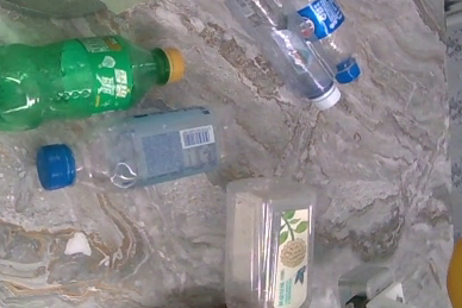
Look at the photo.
Looking at the picture, are the fingertips to the right or to the left of the green bottle at (x=70, y=81)?
(a) right (b) left
a
If the robot picked up the blue-capped bottle at (x=135, y=155) and carried it over to the green bottle at (x=70, y=81), would it move up or down in the image?
(a) down (b) up
b
Would the blue-capped bottle at (x=135, y=155) need to move right or left in this photo to end up aligned with the gripper?
(a) left (b) right
b
